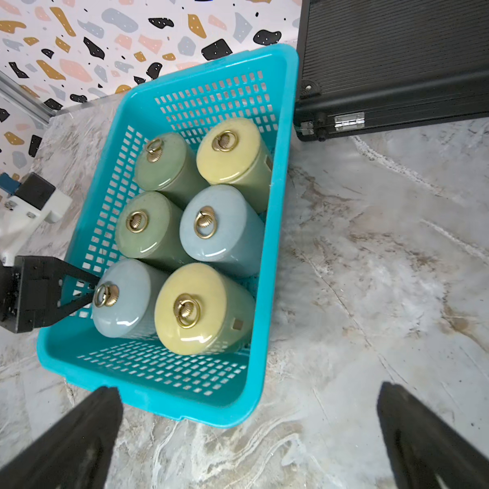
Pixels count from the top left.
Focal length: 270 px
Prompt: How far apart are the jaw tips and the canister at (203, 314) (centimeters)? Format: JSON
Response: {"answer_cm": 15.1}

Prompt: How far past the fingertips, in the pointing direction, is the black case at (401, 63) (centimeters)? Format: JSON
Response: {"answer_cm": 27.1}

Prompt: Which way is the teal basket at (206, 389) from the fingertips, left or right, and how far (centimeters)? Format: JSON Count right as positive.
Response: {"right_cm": -3.8}

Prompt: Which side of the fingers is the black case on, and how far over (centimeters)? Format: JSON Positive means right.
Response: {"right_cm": 15.4}

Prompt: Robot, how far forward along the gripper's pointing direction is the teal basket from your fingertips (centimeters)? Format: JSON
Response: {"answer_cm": 8.8}

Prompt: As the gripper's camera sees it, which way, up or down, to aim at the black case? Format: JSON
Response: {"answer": "up"}

